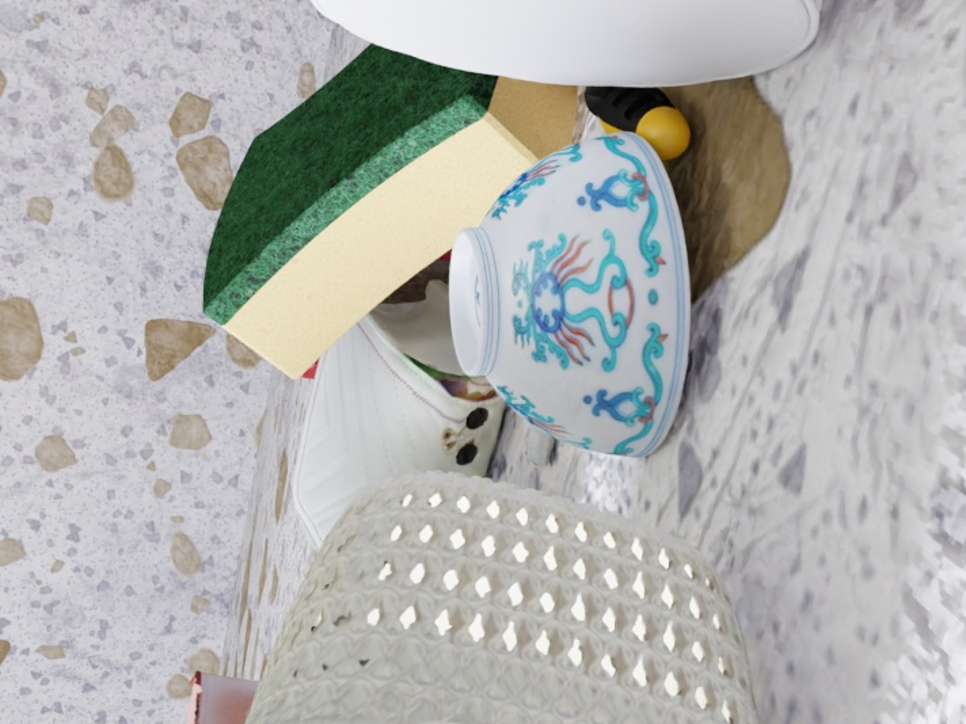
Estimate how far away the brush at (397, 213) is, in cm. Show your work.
Opposite edges: (253, 352), (568, 86)
Actual span across the view ≈ 25.7 cm
Span in the image = √((568 - 253)² + (352 - 86)²) = 412 px
Focal length ≈ 1240 px
Depth = focal length · actual span / span in the image = 1240 · 25.7 / 412 = 77.3 cm
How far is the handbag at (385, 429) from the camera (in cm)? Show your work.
Opposite edges: (293, 506), (506, 407)
Actual span across the view ≈ 15.7 cm
Span in the image = √((506 - 293)² + (506 - 407)²) = 235 px
Depth = focal length · actual span / span in the image = 1240 · 15.7 / 235 = 82.8 cm
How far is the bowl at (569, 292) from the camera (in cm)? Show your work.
Opposite edges: (620, 131), (620, 456)
Actual span across the view ≈ 14.3 cm
Span in the image = 456 - 131 = 325 px
Depth = focal length · actual span / span in the image = 1240 · 14.3 / 325 = 54.6 cm
